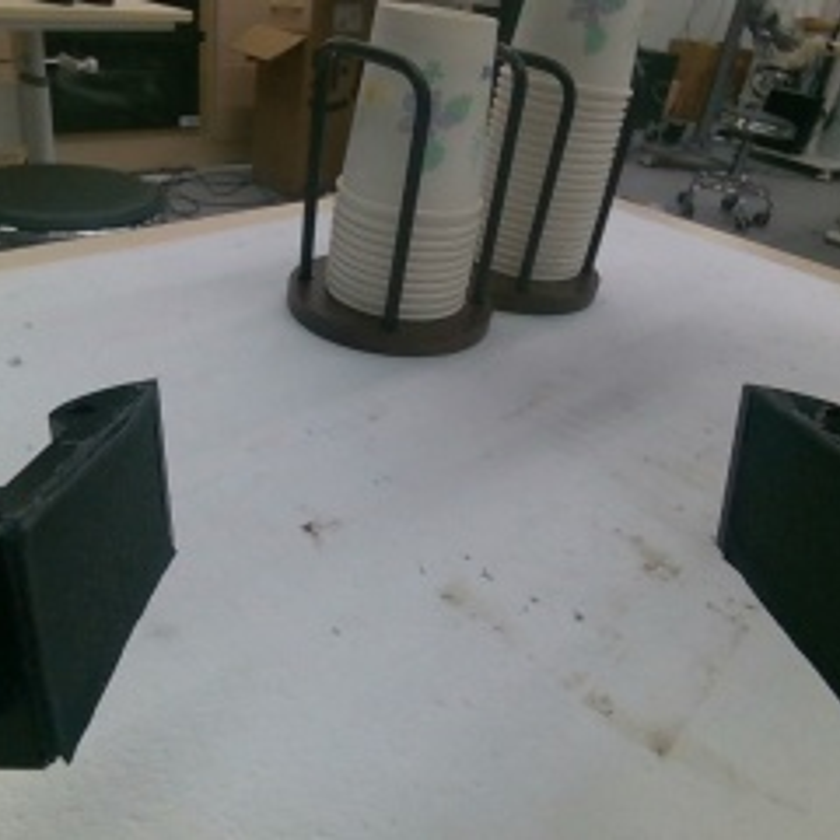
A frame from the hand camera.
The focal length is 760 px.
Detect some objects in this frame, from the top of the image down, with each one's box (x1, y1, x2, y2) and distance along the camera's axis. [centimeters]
- cardboard box: [234, 0, 374, 196]; 250.5 cm
- white paper cup: [343, 0, 497, 210]; 31.3 cm
- cardboard box: [668, 38, 752, 122]; 371.8 cm
- black office chair: [676, 108, 794, 231]; 340.4 cm

